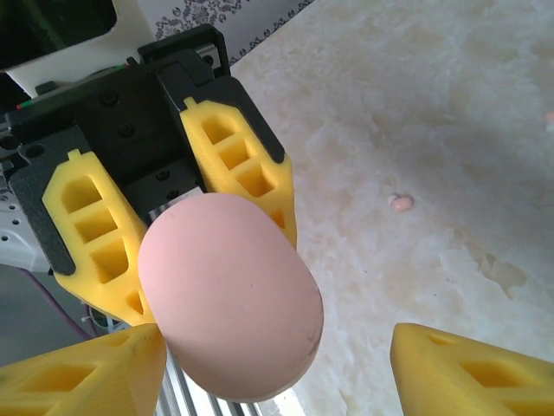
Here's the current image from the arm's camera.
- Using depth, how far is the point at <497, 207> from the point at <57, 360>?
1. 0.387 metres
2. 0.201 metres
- 1
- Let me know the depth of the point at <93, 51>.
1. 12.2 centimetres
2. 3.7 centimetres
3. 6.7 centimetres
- 1
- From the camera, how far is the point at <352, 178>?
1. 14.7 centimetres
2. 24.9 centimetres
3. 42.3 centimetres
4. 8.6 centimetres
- 3
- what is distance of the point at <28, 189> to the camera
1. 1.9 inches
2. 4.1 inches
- 2
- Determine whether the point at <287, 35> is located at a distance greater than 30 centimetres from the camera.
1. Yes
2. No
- 1
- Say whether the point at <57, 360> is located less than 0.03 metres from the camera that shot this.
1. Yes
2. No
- 2
